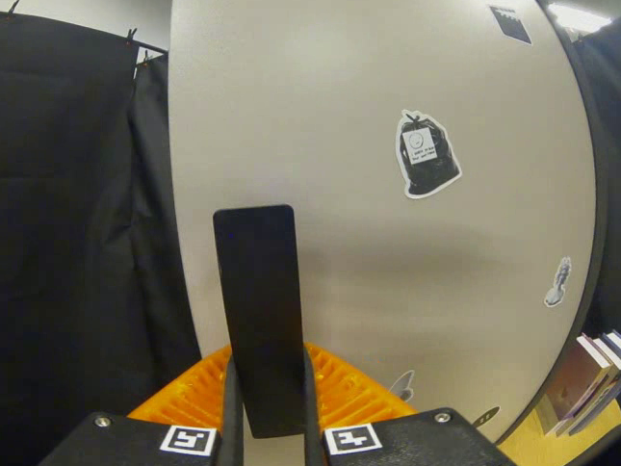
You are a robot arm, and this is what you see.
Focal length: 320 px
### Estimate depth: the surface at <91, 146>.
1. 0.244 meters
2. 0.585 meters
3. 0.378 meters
3

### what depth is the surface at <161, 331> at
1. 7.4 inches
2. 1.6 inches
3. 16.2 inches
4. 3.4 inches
3

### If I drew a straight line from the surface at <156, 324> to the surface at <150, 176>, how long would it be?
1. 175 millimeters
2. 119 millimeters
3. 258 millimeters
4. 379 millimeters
3

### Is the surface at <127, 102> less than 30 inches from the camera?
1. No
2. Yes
2

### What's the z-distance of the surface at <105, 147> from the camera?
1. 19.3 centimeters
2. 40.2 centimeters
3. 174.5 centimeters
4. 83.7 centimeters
2

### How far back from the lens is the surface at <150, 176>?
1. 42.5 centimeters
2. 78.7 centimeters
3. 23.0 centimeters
1

